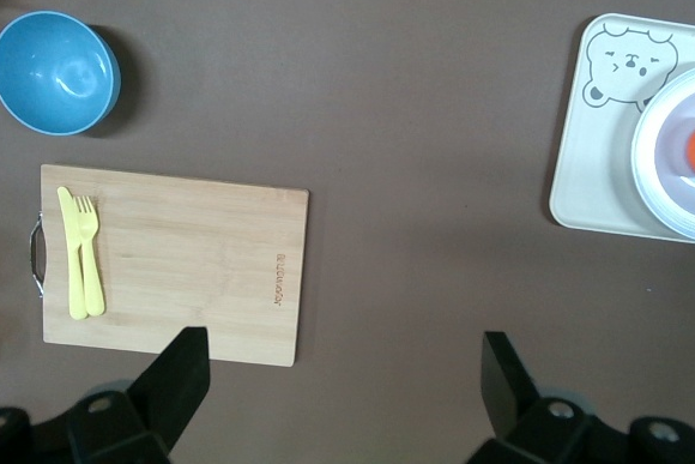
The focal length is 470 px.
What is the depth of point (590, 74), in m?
0.569
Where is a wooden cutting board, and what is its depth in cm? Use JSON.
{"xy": [194, 253], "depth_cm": 58.6}
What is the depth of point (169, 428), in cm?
12.2
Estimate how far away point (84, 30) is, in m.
0.512
